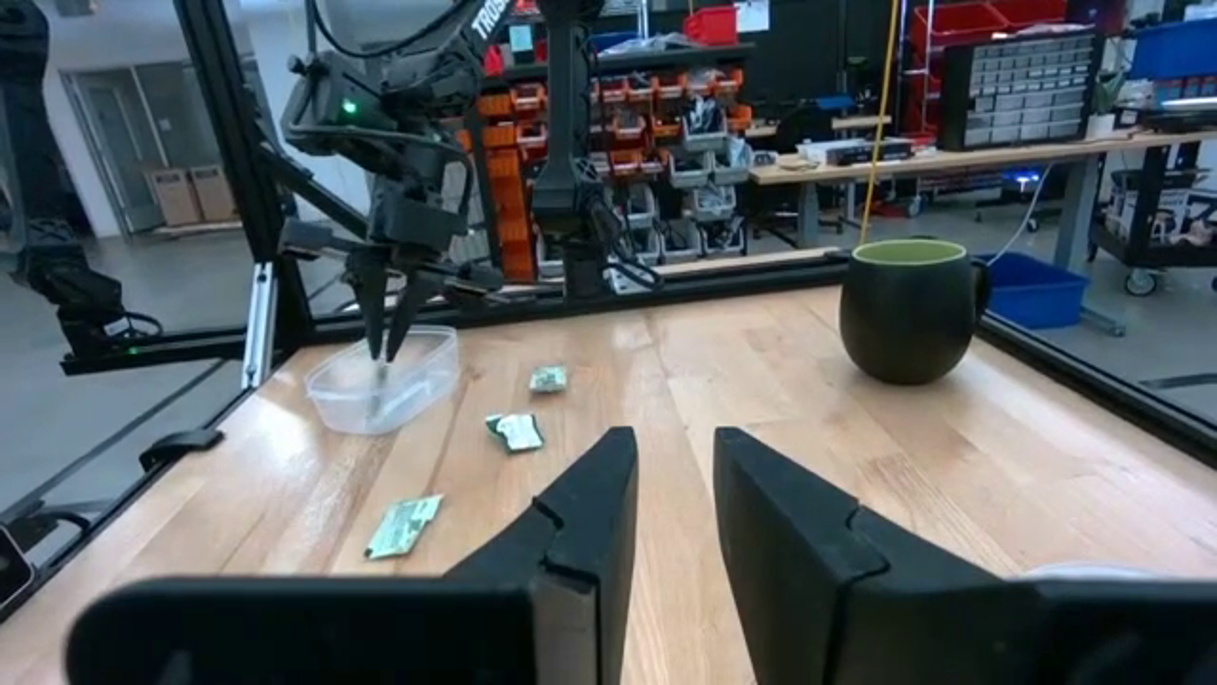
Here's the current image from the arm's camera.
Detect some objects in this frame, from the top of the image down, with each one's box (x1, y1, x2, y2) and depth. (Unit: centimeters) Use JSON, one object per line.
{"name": "blue plastic bin", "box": [1130, 19, 1217, 80], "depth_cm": 255.5}
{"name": "orange storage bin", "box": [715, 68, 744, 97], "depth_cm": 226.9}
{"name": "orange storage bin", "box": [652, 72, 686, 99], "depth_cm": 227.4}
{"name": "orange storage bin", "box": [728, 105, 753, 133], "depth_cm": 236.8}
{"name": "cardboard box", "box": [148, 169, 202, 226], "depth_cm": 514.3}
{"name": "dark green mug", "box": [839, 240, 991, 384], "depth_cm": 46.8}
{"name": "blue plastic bin", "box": [989, 253, 1090, 329], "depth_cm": 267.2}
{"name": "clear plastic container", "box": [306, 325, 460, 436], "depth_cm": 51.7}
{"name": "green white packet", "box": [487, 415, 544, 453], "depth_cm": 48.3}
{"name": "green white packet", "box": [365, 495, 443, 559], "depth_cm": 39.7}

